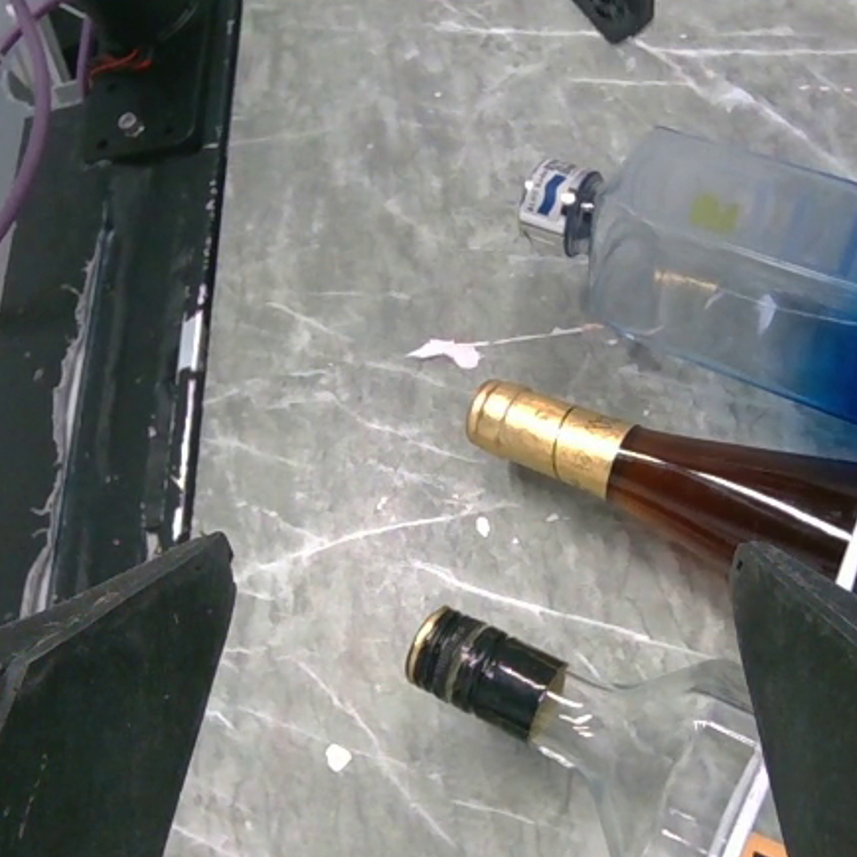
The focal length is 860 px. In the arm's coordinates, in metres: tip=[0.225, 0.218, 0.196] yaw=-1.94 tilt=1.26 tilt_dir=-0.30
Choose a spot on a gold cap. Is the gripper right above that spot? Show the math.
Gold cap: at (532, 429)
Where the gripper would land: (579, 670)
Offset right in the image: about -0.016 m
Offset up in the image: about 0.089 m
Image right, in the arm's axes = (cos(yaw), sin(yaw)) = (cos(-1.94), sin(-1.94)) = (-0.361, -0.933)
Image up, in the arm's axes = (-sin(yaw), cos(yaw)) = (0.933, -0.361)
Move = offset right * image right + offset up * image up = -0.016 * (-0.361, -0.933) + 0.089 * (0.933, -0.361) = (0.089, -0.017) m
Goal = tip + move = (0.225, 0.218) + (0.089, -0.017) = (0.314, 0.201) m
Length of the move = sqrt(0.089^2 + (-0.017)^2) = 0.091 m
Lined up (within 0.02 m)? 0.091 >= 0.02, so no
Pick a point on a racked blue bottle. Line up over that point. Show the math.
Racked blue bottle: at (769, 267)
Where the gripper would land: (579, 670)
Offset right in the image: about 0.070 m
Offset up in the image: about 0.127 m
Image right, in the arm's axes = (cos(yaw), sin(yaw)) = (cos(-1.94), sin(-1.94)) = (-0.361, -0.933)
Image up, in the arm's axes = (-sin(yaw), cos(yaw)) = (0.933, -0.361)
Move = offset right * image right + offset up * image up = 0.070 * (-0.361, -0.933) + 0.127 * (0.933, -0.361) = (0.093, -0.111) m
Goal = tip + move = (0.225, 0.218) + (0.093, -0.111) = (0.318, 0.107) m
Length of the move = sqrt(0.093^2 + (-0.111)^2) = 0.145 m
Lined up before moving (within 0.02 m)? 0.145 >= 0.02, so no
